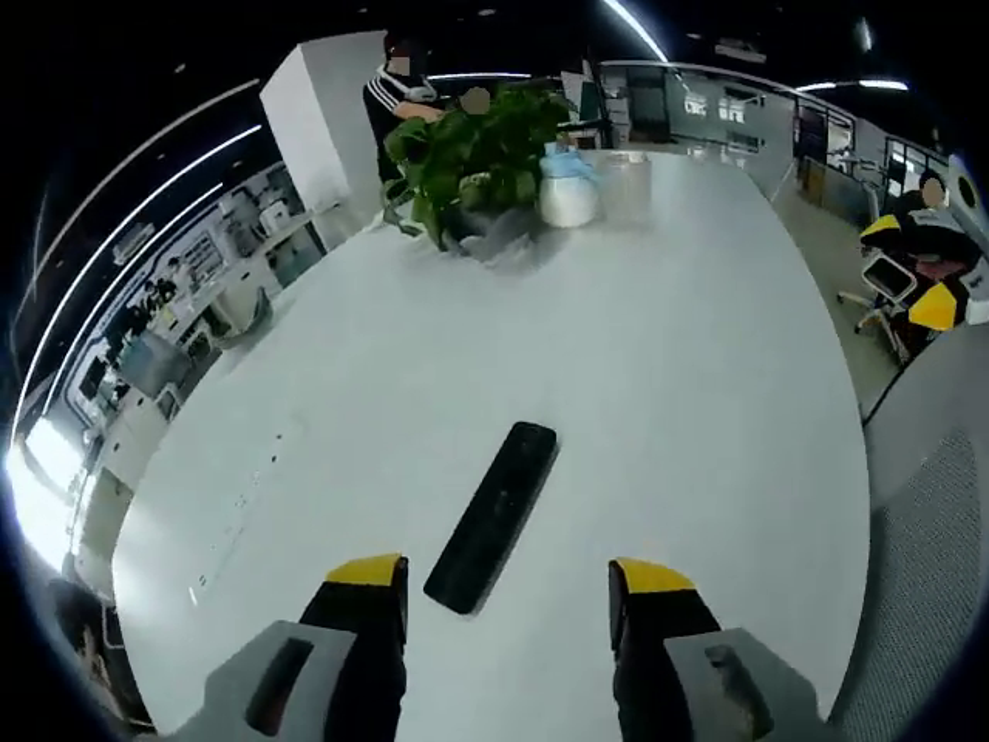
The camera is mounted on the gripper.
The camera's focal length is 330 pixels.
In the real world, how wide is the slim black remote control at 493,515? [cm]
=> Roughly 4.3 cm
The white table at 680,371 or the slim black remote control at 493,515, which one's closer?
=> The slim black remote control
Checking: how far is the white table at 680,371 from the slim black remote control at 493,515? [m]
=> Roughly 0.211 m
